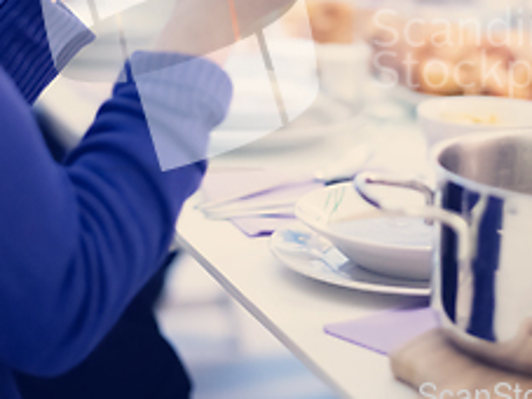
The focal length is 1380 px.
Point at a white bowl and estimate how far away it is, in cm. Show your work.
Position in the image: (371, 231)
Opposite edges: (301, 198), (432, 259)
Apparent span = √((432 − 301)² + (259 − 198)²) = 145 px
Physical span ≈ 12.0 cm
Depth = focal length × physical span ÷ apparent span = 1380 × 12.0 ÷ 145 = 114.2 cm
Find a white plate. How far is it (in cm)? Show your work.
Position in the image: (333, 264)
Opposite edges: (270, 238), (427, 294)
Apparent span = √((427 − 270)² + (294 − 238)²) = 167 px
Physical span ≈ 14.0 cm
Depth = focal length × physical span ÷ apparent span = 1380 × 14.0 ÷ 167 = 115.7 cm
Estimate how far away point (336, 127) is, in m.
1.512
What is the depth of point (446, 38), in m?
1.747
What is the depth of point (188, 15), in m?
1.134
